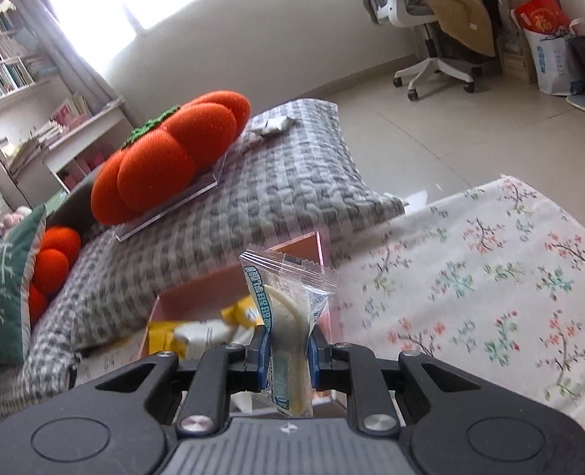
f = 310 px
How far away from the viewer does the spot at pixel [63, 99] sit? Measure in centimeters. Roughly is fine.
161 centimeters

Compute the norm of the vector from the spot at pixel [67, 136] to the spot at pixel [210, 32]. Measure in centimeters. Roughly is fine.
115 centimeters

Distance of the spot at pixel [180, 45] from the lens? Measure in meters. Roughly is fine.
1.68 meters

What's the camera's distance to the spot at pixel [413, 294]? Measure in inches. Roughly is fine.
11 inches

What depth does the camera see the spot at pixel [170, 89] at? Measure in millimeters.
1839 millimeters

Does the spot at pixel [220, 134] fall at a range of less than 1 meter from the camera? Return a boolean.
True

